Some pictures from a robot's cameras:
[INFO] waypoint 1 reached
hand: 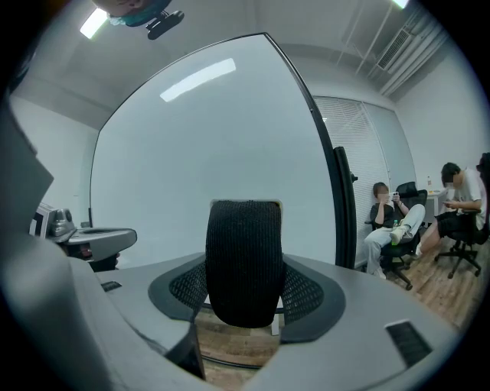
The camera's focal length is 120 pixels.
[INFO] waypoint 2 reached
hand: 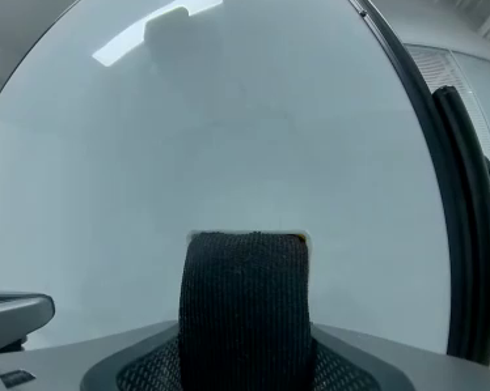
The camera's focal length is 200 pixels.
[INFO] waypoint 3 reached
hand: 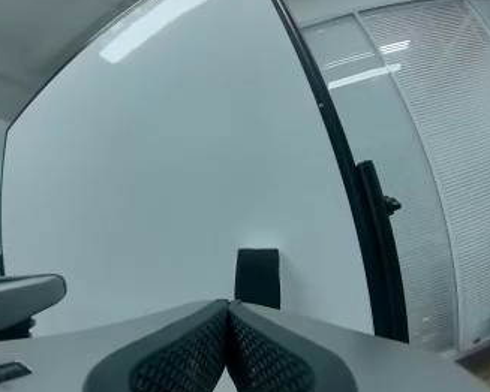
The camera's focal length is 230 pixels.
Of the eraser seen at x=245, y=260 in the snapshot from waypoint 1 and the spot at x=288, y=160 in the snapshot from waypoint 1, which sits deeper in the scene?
The spot at x=288, y=160 in the snapshot from waypoint 1

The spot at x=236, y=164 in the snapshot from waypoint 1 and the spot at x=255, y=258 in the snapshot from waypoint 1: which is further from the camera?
The spot at x=236, y=164 in the snapshot from waypoint 1

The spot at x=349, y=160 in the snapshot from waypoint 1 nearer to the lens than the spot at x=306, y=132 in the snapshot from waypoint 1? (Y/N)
N

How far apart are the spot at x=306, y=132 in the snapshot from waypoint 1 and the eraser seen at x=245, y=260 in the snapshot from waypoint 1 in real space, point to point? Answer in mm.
227 mm

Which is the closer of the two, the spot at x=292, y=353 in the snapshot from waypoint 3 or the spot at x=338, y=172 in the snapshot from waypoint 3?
The spot at x=292, y=353 in the snapshot from waypoint 3

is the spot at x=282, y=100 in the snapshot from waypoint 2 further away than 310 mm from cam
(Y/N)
N

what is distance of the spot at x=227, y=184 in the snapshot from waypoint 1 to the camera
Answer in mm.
209 mm

